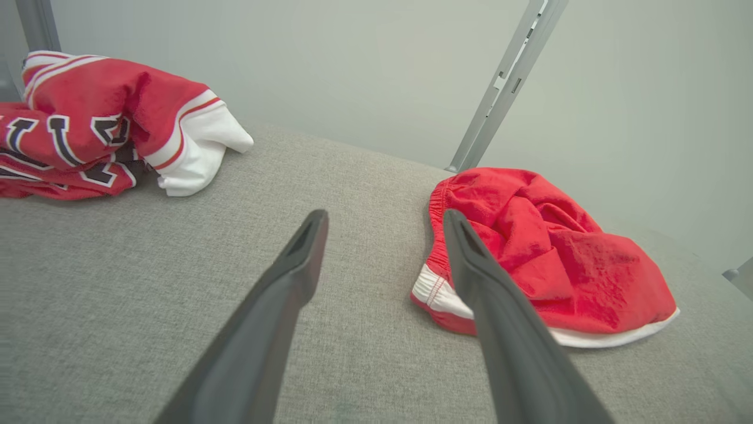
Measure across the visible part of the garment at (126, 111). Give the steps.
Actual span ≈ 9.5 cm
Edge pixels: (126, 60), (126, 188)
Span in the image = 188 - 60 = 128 px
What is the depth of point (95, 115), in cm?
17.8
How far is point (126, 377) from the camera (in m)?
0.142
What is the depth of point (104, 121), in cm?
18.1
